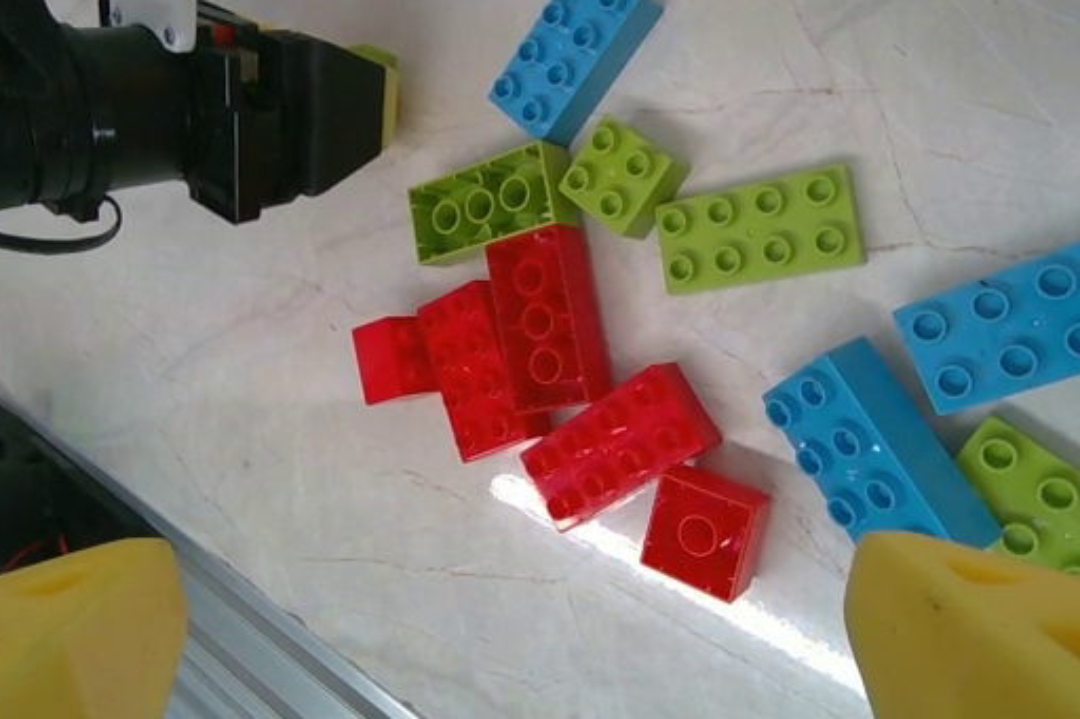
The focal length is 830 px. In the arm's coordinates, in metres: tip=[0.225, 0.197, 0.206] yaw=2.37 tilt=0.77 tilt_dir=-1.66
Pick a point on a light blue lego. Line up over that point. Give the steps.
Light blue lego: pixel (1078, 311)
Where the gripper would land: (824, 443)
Gap right in the image ≈ 0.064 m
Gap up in the image ≈ 0.036 m
Image right, in the arm's axes = (cos(yaw), sin(yaw)) = (cos(2.37), sin(2.37)) = (-0.717, 0.697)
Image up, in the arm's axes = (-sin(yaw), cos(yaw)) = (-0.697, -0.717)
Move = gap right × image right + gap up × image up = 0.064 × (-0.717, 0.697) + 0.036 × (-0.697, -0.717) = (-0.071, 0.019) m
Goal = tip + move = (0.225, 0.197) + (-0.071, 0.019) = (0.154, 0.216) m
Length of the move = √((-0.071)² + 0.019²) = 0.073 m
Already lined up (within 0.02 m)? 0.073 ≥ 0.02, so no
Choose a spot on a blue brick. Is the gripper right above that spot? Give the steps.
Blue brick: pixel (884, 475)
Where the gripper would land: (824, 443)
Gap right in the image ≈ 0.017 m
Gap up in the image ≈ -0.007 m
Image right, in the arm's axes = (cos(yaw), sin(yaw)) = (cos(2.37), sin(2.37)) = (-0.717, 0.697)
Image up, in the arm's axes = (-sin(yaw), cos(yaw)) = (-0.697, -0.717)
Move = gap right × image right + gap up × image up = 0.017 × (-0.717, 0.697) + (-0.007) × (-0.697, -0.717) = (-0.007, 0.017) m
Goal = tip + move = (0.225, 0.197) + (-0.007, 0.017) = (0.218, 0.214) m
Length of the move = √((-0.007)² + 0.017²) = 0.018 m
Lined up (within 0.02 m)? 0.018 < 0.02, so yes
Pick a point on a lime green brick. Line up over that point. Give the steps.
Lime green brick: pixel (500, 199)
Where the gripper would land: (824, 443)
Gap right in the image ≈ -0.112 m
Gap up in the image ≈ 0.085 m
Image right, in the arm's axes = (cos(yaw), sin(yaw)) = (cos(2.37), sin(2.37)) = (-0.717, 0.697)
Image up, in the arm's axes = (-sin(yaw), cos(yaw)) = (-0.697, -0.717)
Move = gap right × image right + gap up × image up = -0.112 × (-0.717, 0.697) + 0.085 × (-0.697, -0.717) = (0.021, -0.139) m
Goal = tip + move = (0.225, 0.197) + (0.021, -0.139) = (0.246, 0.058) m
Length of the move = √(0.021² + (-0.139)²) = 0.141 m
Already lined up (within 0.02 m)? 0.141 ≥ 0.02, so no
